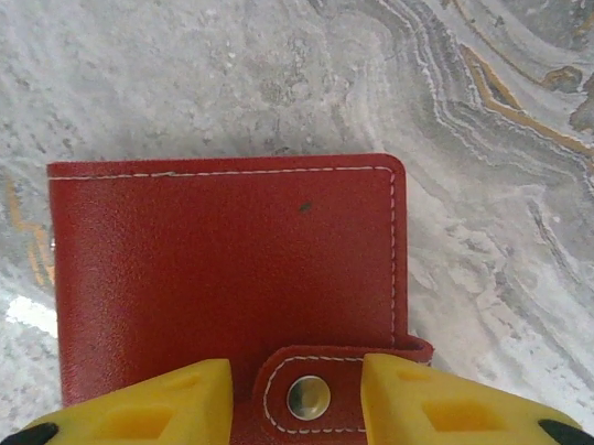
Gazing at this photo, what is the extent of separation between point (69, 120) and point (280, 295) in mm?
63

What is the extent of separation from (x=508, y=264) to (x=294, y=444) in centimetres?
6.9

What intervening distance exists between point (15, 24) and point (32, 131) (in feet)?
0.078

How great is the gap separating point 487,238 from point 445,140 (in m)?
0.027

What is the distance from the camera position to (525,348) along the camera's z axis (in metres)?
0.115

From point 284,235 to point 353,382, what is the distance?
35 millimetres

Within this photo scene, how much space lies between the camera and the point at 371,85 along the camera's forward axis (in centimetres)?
10.3

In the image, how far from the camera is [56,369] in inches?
4.11

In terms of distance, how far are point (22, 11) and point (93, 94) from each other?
2.3 cm

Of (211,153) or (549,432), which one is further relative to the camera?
(211,153)

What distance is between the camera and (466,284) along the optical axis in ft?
0.365

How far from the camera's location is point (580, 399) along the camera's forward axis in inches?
4.64

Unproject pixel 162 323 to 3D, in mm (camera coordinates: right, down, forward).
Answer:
(-28, 21, 89)

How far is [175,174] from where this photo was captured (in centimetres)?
8.6

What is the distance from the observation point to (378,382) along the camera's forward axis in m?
0.080

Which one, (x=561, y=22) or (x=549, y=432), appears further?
(x=561, y=22)

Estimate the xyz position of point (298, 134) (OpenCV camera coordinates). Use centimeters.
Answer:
(0.0, -2.1, 10.3)

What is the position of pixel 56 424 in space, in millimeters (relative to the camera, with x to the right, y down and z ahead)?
(-37, 31, 65)

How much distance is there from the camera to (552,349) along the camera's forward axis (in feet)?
0.379

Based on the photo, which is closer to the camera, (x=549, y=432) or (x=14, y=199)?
(x=549, y=432)

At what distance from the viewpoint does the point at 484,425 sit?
70 mm
